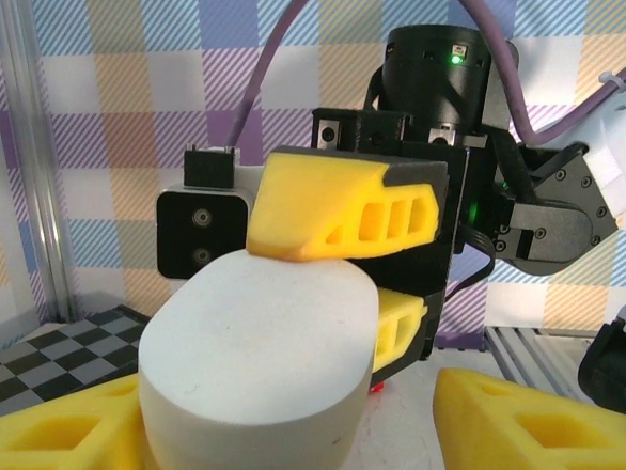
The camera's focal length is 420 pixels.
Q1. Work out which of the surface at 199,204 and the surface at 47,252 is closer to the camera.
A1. the surface at 199,204

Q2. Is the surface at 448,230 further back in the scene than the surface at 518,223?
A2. no

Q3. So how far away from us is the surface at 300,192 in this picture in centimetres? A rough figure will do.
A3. 10 cm

